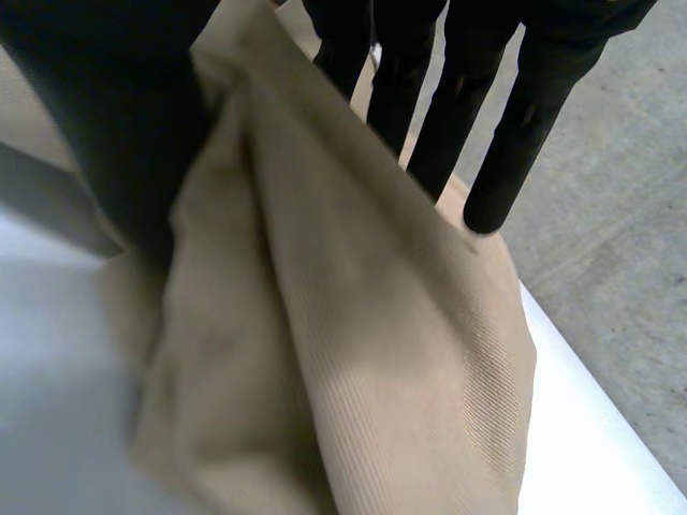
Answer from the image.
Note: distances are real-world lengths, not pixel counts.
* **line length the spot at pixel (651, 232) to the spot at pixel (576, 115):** 20.5 cm
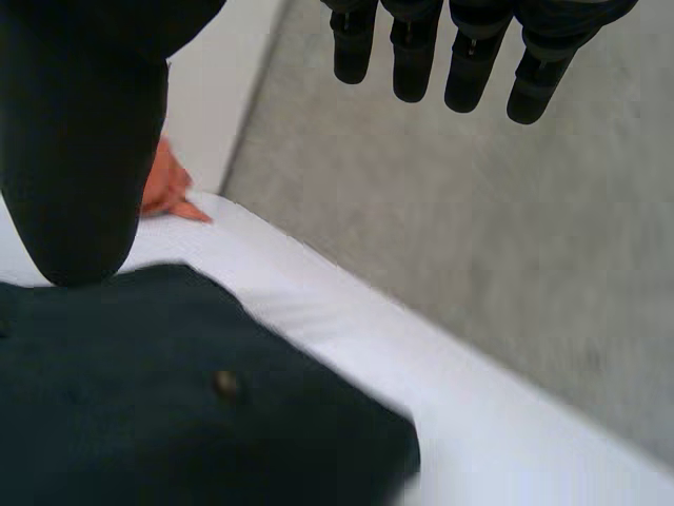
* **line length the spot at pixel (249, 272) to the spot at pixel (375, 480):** 34.6 cm
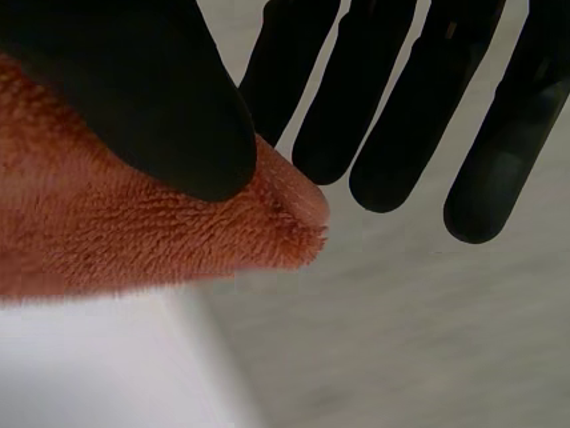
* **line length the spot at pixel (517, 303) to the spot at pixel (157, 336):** 29.8 cm
